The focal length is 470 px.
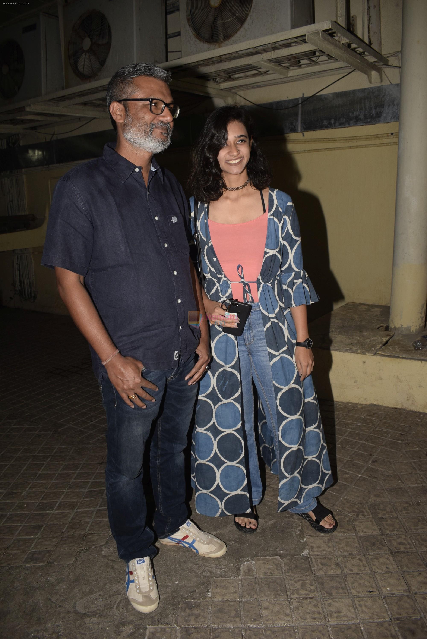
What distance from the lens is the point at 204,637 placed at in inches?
77.9

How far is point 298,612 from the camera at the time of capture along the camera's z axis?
2.09m

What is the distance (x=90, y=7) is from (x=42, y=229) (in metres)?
4.66

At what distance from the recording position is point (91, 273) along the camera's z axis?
197 cm

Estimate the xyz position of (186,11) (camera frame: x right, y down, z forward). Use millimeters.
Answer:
(-271, -3135, 4781)

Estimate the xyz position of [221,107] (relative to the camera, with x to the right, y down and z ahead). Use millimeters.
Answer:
(40, -1028, 2271)

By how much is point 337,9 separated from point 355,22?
2.45 feet

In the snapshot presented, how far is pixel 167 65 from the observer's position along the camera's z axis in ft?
16.3

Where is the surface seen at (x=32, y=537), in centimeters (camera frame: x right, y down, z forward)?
(-103, 125, 268)

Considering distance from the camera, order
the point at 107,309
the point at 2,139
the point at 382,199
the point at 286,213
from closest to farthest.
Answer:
the point at 107,309, the point at 286,213, the point at 382,199, the point at 2,139

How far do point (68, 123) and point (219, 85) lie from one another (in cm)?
360

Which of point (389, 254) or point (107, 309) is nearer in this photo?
point (107, 309)

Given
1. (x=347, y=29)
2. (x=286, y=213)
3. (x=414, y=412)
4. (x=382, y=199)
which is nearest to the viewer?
(x=286, y=213)

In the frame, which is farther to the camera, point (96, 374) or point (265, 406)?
point (265, 406)

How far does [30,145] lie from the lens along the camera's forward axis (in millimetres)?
9211

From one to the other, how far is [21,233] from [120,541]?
26.0 ft

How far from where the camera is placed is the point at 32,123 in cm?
830

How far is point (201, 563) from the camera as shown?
2422mm

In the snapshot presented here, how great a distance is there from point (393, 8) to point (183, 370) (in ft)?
17.0

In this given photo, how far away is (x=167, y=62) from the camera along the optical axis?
495 cm

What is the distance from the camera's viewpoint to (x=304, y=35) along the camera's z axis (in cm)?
423

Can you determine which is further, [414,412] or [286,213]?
[414,412]

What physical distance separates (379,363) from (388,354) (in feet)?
0.37
